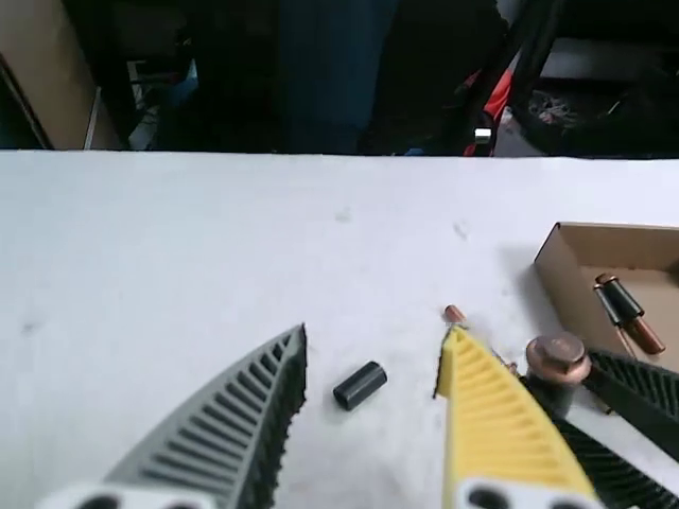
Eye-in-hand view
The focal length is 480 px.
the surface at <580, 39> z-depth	76 inches
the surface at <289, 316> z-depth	14 inches
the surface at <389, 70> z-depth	26 inches
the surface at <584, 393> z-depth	13 inches
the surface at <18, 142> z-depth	39 inches
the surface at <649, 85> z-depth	63 inches
